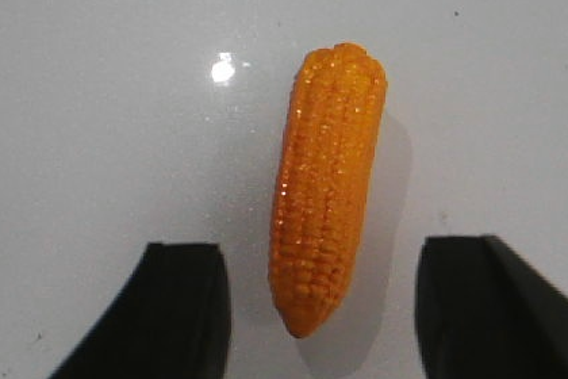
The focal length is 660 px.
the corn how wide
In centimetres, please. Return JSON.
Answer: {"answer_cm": 4.1}
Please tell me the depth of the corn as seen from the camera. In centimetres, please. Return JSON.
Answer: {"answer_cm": 30.8}
